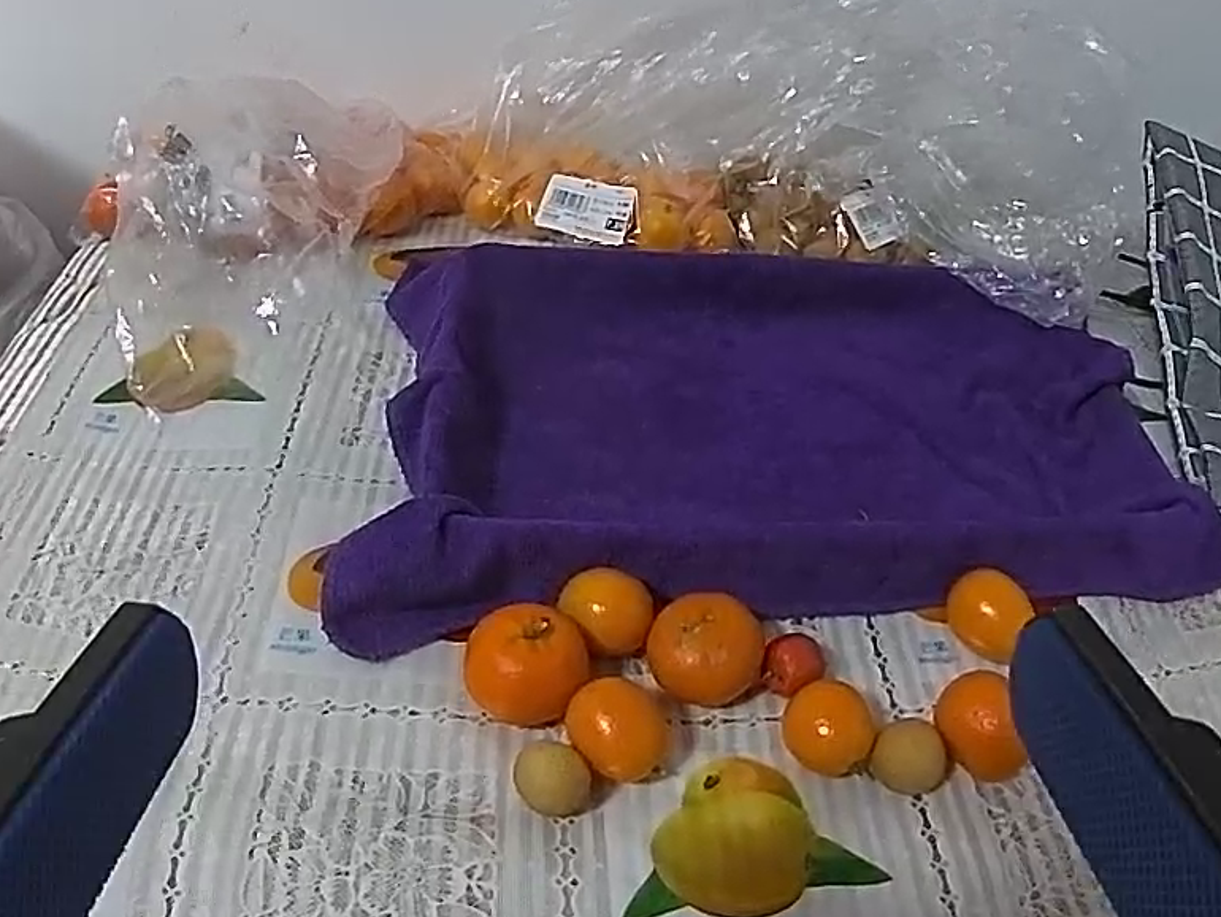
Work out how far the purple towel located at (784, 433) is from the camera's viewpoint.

Approximately 455 millimeters.

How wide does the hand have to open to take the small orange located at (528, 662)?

Approximately 39 millimeters.

